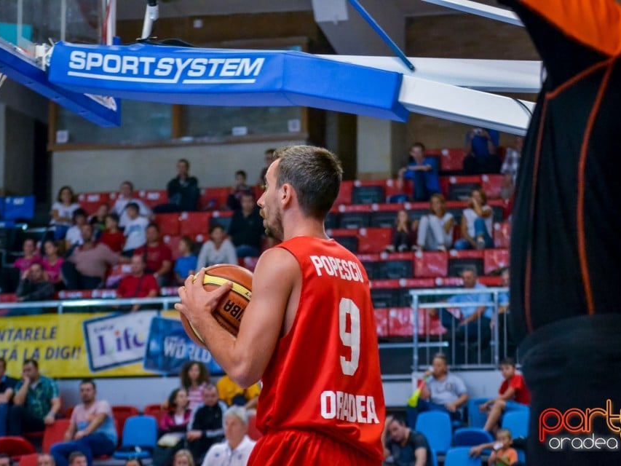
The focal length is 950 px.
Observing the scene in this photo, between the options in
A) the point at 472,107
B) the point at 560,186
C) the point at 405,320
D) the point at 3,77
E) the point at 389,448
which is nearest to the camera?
the point at 560,186

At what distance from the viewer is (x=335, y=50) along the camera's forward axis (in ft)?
60.1

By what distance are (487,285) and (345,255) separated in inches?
392

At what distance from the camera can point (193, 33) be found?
19.0 m

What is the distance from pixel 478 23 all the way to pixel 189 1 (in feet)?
19.0

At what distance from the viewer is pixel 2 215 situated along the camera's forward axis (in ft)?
59.4

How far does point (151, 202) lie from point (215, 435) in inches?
288

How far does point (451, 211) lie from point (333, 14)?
388 centimetres

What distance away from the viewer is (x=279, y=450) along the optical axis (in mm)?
3264

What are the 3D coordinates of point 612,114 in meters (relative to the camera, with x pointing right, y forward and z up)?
(0.59, 1.86, 0.23)

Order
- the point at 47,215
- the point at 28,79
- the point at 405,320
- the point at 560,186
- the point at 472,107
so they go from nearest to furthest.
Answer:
1. the point at 560,186
2. the point at 472,107
3. the point at 28,79
4. the point at 405,320
5. the point at 47,215

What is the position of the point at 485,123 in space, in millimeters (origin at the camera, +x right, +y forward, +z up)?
(905, 4899, 565)

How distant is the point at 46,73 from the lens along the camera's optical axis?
5906mm

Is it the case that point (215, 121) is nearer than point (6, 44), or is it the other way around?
point (6, 44)

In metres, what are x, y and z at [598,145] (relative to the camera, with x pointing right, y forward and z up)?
(0.56, 1.86, 0.17)

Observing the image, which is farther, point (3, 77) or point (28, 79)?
point (3, 77)

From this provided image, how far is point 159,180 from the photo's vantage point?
19.0 metres

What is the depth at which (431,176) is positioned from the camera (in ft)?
52.4

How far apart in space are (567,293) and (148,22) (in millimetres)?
4446

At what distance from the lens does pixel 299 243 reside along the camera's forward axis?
3.41 meters

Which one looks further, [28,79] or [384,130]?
[384,130]

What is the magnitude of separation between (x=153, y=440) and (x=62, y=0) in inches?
256

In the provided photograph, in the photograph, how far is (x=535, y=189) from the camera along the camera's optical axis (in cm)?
195
